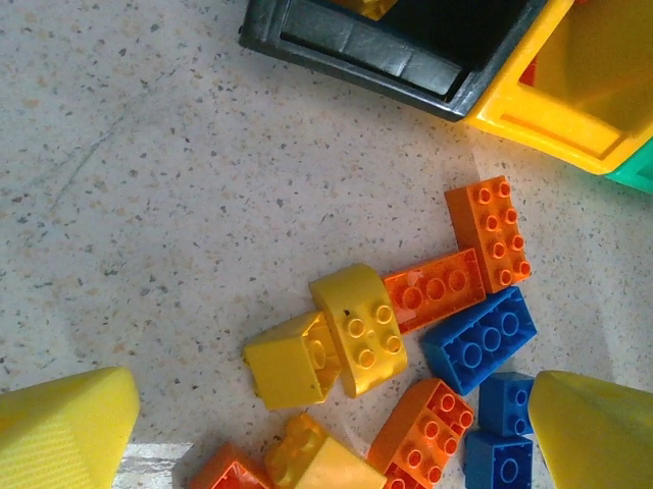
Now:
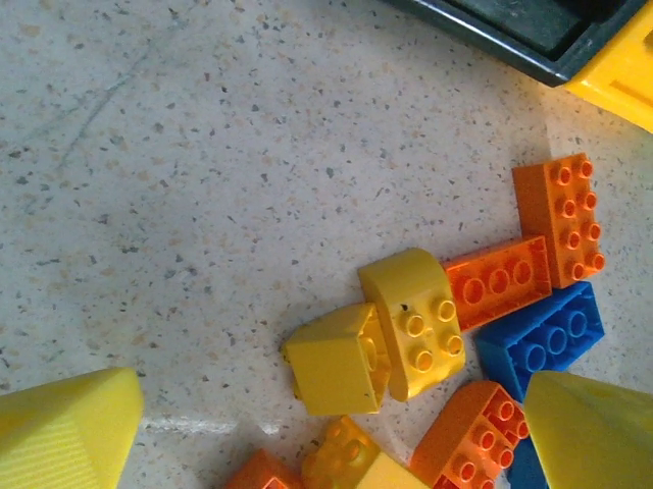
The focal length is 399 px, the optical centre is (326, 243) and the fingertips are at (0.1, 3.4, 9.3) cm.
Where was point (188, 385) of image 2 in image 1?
[162, 387]
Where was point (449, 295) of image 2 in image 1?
[387, 301]
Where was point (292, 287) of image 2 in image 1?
[251, 300]
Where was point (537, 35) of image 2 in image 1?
[431, 83]
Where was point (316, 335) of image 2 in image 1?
[269, 338]
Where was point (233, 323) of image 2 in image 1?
[200, 332]
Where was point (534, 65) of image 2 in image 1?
[434, 106]
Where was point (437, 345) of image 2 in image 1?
[379, 345]
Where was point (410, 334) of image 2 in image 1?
[352, 335]
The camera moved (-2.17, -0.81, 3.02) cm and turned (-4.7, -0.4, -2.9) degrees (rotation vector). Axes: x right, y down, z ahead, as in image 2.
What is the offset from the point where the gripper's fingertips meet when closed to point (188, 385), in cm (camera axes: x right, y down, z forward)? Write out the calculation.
Same point in image 1: (162, 387)
Lens distortion: small
With the camera's turn undone = (162, 387) rotated by (4.7, 0.4, 2.9) degrees = (163, 343)
Shift in y = 343 - 385 = -42 px
Pixels from centre = 343 - 243 = 100 px
Depth = (focal length × move down - pixels from centre × move ahead) / shift = (399 × (-0.81) - 100 × 3.02) / (-42) = (-323.19 - 302) / (-42) = -625.19 / (-42) = 14.9 cm
Right of the camera = (x - centre x) × depth / focal length = (188 - 326) × 14.9 / 399 = -5.2 cm
Down from the camera = (y - centre y) × depth / focal length = (385 - 243) × 14.9 / 399 = 5.3 cm
Offset = (right, down, depth) - fingertips = (-5.2, 5.3, 14.9) - (0.1, 3.4, 9.3) = (-5.3, 1.9, 5.6) cm
Between the fingers? no
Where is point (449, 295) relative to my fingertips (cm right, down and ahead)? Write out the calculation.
Same point in image 1: (387, 301)
Lens distortion: small
With the camera's turn undone = (387, 301) rotated by (4.7, 0.4, 2.9) degrees = (387, 271)
Shift in x = 387 - 449 = -62 px
Pixels from centre = 387 - 326 = 61 px
Depth = (focal length × move right - pixels from centre × move ahead) / shift = (399 × (-2.17) - 61 × 3.02) / (-62) = (-865.83 - 184.22) / (-62) = -1050.05 / (-62) = 16.9 cm
Right of the camera = (x - centre x) × depth / focal length = (449 - 326) × 16.9 / 399 = 5.2 cm
Down from the camera = (y - centre y) × depth / focal length = (295 - 243) × 16.9 / 399 = 2.2 cm
Offset = (right, down, depth) - fingertips = (5.2, 2.2, 16.9) - (0.1, 3.4, 9.3) = (5.1, -1.2, 7.6) cm
Between the fingers? no
